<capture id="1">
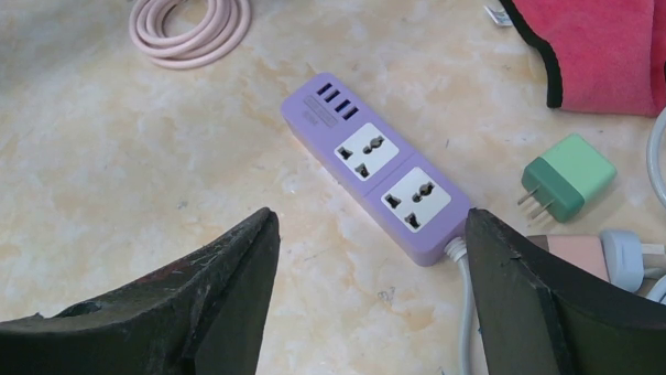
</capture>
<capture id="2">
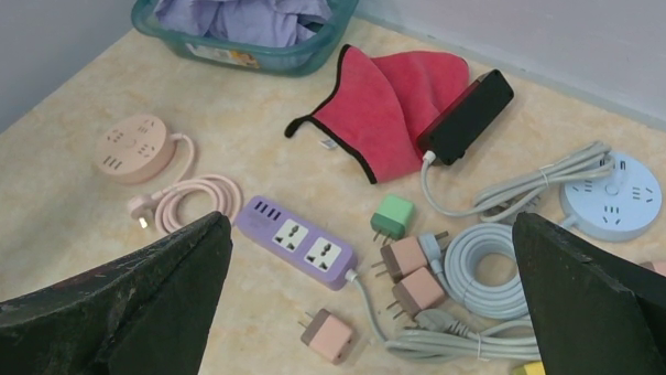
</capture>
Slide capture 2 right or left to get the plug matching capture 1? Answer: right
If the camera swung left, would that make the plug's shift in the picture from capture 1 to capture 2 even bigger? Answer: no
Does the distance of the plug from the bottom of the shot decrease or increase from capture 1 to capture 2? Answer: decrease
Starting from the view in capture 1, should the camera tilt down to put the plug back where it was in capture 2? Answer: no
